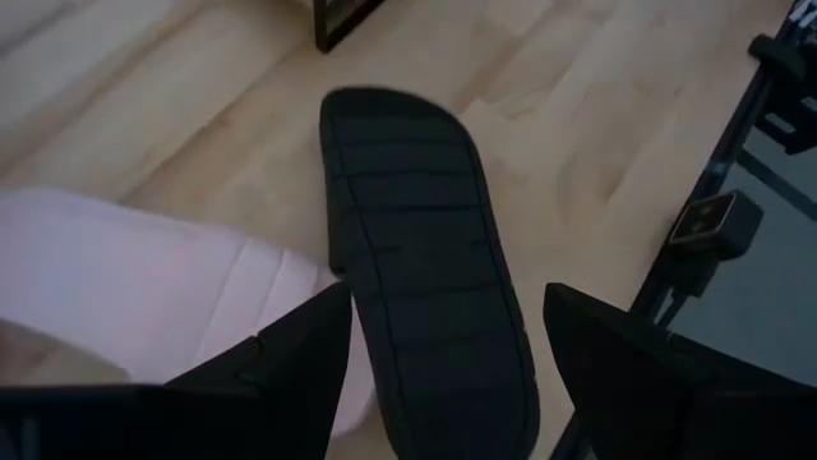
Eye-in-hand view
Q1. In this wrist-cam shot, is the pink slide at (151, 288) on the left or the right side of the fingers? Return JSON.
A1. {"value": "left"}

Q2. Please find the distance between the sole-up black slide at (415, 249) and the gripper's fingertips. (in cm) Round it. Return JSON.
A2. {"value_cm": 12}

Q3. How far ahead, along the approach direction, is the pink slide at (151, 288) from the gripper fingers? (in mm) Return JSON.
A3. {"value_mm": 106}

